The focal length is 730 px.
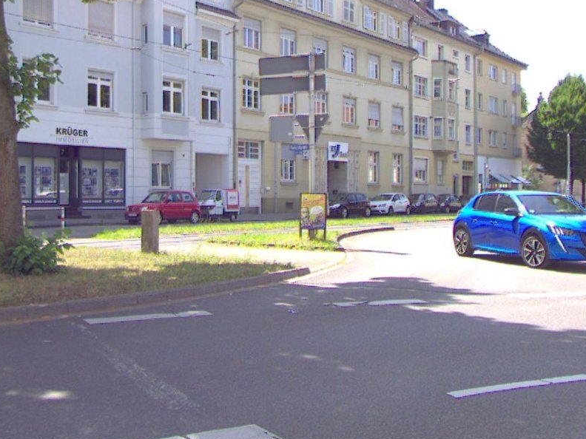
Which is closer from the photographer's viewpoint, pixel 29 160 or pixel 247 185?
pixel 29 160

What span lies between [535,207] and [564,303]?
18.2 feet

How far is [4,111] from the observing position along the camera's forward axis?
1031 cm

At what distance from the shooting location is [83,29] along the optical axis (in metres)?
31.8

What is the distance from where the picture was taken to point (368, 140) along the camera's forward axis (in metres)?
54.2

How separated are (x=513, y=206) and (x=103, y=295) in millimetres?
9565

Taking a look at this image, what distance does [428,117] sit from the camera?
6240 cm

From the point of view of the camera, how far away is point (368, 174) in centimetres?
5467

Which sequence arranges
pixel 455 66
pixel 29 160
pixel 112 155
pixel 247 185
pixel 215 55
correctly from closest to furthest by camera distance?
pixel 29 160
pixel 112 155
pixel 215 55
pixel 247 185
pixel 455 66

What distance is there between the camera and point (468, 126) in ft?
229

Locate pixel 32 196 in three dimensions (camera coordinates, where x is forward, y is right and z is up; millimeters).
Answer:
(29957, -11128, 914)

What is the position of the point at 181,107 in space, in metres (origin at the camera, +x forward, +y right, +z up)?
(36.20, -5.62, 5.43)

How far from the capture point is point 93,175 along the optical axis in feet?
108

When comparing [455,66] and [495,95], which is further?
[495,95]

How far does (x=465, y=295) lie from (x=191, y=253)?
469cm

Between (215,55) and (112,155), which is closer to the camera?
(112,155)

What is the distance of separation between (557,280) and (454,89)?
57.7 meters

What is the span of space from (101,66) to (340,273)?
24.6m

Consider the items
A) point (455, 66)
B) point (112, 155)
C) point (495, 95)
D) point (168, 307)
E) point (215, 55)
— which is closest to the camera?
point (168, 307)

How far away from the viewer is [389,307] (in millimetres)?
8585

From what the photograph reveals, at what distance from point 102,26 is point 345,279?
2593cm

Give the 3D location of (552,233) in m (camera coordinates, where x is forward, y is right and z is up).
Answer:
(14.34, 4.70, -0.23)

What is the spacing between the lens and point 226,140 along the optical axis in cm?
4047
